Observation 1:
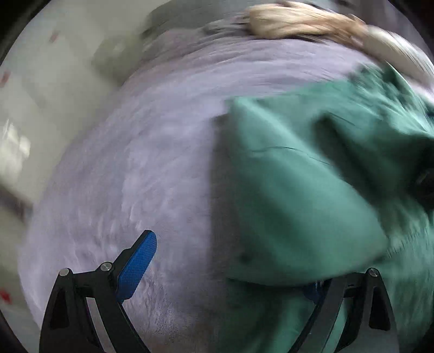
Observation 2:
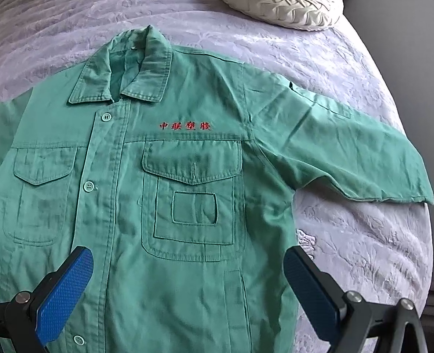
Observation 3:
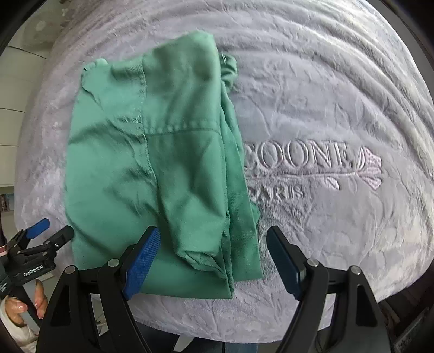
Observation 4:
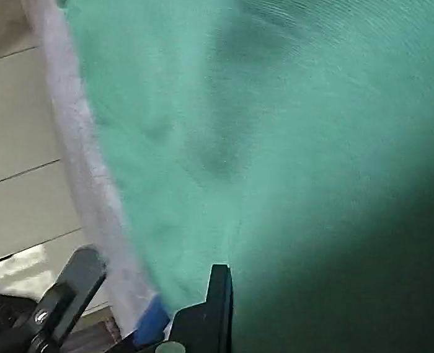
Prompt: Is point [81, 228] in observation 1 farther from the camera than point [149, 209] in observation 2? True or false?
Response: false

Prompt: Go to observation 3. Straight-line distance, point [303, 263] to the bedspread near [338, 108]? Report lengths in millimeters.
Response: 194 mm

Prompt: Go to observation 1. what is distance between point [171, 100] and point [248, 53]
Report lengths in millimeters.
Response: 311 mm

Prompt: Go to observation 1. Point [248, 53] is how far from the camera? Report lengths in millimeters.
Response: 395 mm

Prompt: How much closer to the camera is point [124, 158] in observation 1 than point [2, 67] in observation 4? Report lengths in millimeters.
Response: 1746 mm

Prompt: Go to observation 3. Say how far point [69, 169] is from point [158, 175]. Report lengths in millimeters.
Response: 206 mm

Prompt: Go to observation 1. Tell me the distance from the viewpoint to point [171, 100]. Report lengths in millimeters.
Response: 303 mm

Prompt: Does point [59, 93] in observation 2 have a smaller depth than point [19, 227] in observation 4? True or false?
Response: true

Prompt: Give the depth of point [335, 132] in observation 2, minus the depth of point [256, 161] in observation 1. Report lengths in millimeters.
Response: 211 mm

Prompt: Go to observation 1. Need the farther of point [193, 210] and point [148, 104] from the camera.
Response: point [148, 104]

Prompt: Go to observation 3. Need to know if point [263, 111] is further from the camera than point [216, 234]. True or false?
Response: true

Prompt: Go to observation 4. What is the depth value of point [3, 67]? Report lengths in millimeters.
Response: 1977 mm

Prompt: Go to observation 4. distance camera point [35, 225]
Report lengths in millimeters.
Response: 1825 mm

